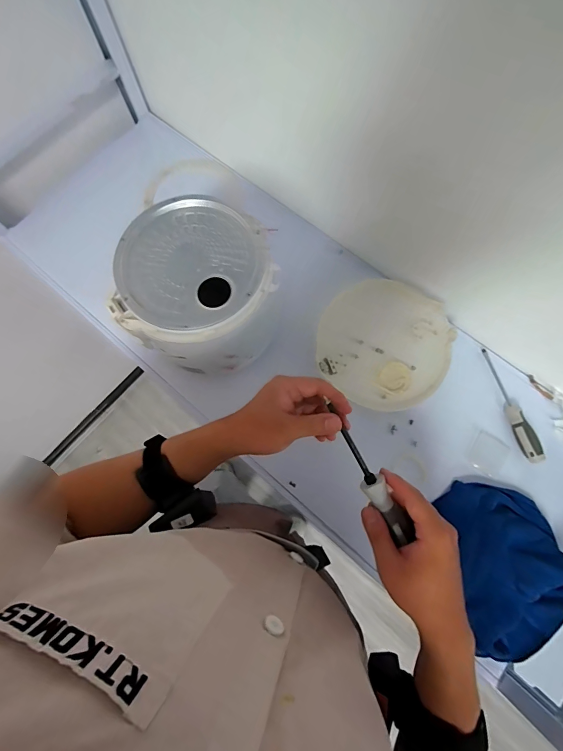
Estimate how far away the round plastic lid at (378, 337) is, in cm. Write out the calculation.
Endpoints: (315, 335), (456, 335)
Physical size ≈ 22.1 cm
Size in the image = 456 − 315 = 141 px
Focal length ≈ 360 px
Distance from the camera = focal length × physical size / size in the image = 360 × 22.1 / 141 = 56.4 cm
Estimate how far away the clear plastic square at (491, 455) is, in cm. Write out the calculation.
Endpoints: (497, 437), (477, 471)
Physical size ≈ 6.2 cm
Size in the image = √((497 − 477)² + (471 − 437)²) = 39 px
Distance from the camera = focal length × physical size / size in the image = 360 × 6.2 / 39 = 57.2 cm
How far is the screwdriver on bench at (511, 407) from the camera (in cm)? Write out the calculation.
Endpoints: (481, 348), (538, 462)
Physical size ≈ 20.0 cm
Size in the image = √((538 − 481)² + (462 − 348)²) = 127 px
Distance from the camera = focal length × physical size / size in the image = 360 × 20.0 / 127 = 56.7 cm
